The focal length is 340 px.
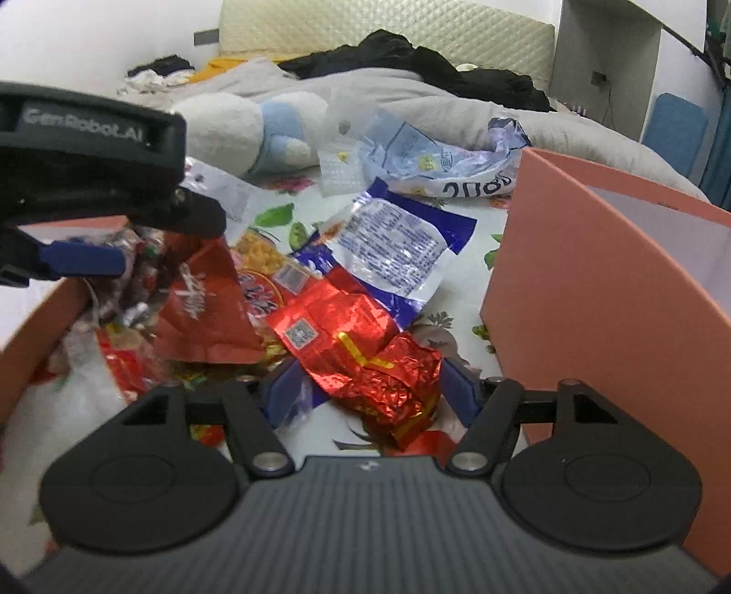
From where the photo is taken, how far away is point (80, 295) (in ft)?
0.59

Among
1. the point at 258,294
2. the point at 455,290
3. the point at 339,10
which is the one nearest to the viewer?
the point at 258,294

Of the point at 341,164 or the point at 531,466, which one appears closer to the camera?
the point at 531,466

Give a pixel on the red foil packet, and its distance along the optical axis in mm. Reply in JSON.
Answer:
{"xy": [361, 352], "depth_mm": 166}

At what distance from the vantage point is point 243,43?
136.4 centimetres

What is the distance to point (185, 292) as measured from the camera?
6.30 inches

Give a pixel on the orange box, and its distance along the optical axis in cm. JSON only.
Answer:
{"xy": [608, 293], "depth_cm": 10.1}

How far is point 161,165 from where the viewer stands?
6.9 centimetres

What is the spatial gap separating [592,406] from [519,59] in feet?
6.33

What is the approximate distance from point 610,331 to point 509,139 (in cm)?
33.8

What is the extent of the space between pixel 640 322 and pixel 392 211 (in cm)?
17.3

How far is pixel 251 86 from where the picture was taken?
63.8 cm

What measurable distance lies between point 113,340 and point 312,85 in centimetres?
45.3

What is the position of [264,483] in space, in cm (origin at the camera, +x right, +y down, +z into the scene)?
(-1.8, 3.5, 4.9)

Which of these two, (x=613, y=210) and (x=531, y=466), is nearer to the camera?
(x=531, y=466)

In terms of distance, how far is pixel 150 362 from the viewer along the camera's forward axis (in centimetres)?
14.6

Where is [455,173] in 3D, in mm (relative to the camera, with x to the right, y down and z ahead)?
(102, -133, 388)

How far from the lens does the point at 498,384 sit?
0.293ft

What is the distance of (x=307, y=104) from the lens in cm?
34.9
